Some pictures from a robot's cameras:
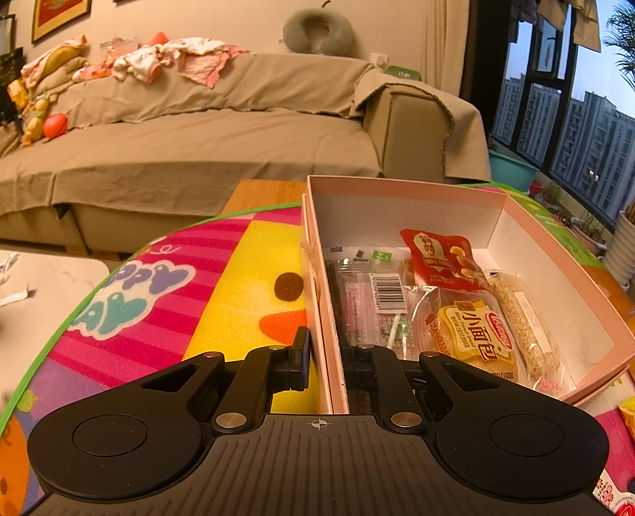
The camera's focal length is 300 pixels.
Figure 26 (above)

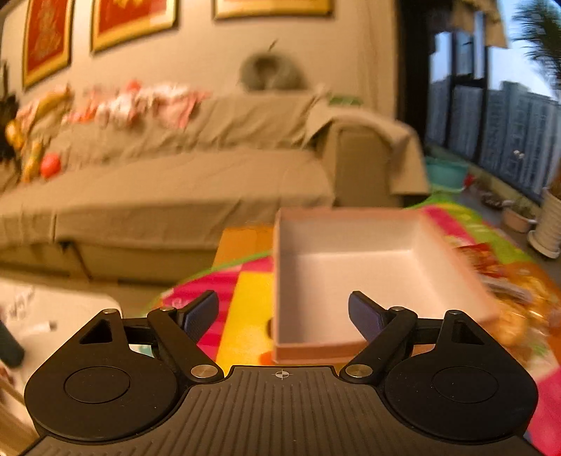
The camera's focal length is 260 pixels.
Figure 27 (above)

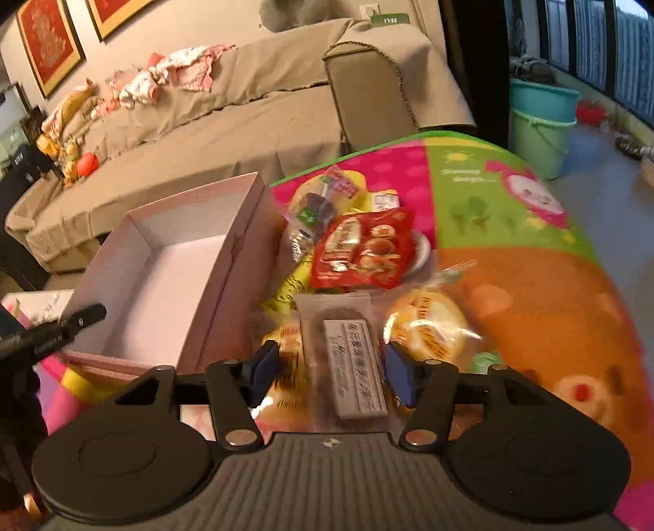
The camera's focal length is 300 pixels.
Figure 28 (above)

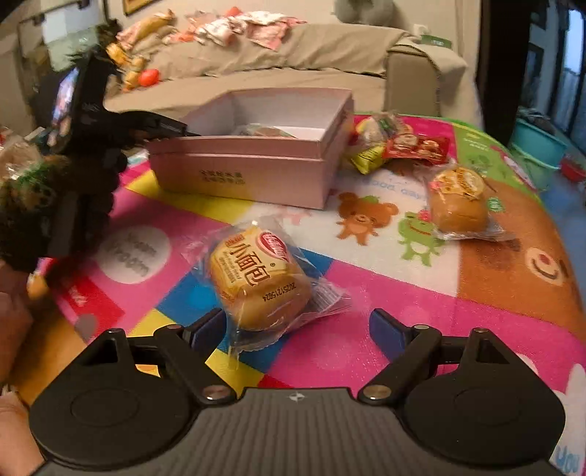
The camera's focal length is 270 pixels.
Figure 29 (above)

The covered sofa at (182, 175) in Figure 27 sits 0.877 m from the camera.
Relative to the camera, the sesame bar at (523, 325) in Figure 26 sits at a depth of 0.164 m.
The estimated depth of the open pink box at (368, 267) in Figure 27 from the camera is 0.306 m.
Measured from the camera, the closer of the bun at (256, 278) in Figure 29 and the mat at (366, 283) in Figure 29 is the bun.
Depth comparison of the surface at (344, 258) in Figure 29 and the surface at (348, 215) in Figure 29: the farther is the surface at (348, 215) in Figure 29.
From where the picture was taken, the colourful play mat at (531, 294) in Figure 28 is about 0.187 m away.
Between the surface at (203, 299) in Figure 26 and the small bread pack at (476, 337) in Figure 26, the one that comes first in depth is the small bread pack at (476, 337) in Figure 26.
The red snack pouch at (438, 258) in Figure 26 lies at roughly 0.203 m from the camera.
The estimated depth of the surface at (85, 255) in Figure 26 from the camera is 0.927 m.
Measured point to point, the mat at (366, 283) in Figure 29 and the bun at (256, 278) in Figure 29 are 0.085 m apart.
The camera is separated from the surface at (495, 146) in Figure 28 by 0.347 m.
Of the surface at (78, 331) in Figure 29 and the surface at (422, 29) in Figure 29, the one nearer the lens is the surface at (78, 331) in Figure 29.
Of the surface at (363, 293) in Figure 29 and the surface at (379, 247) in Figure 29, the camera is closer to the surface at (363, 293) in Figure 29.
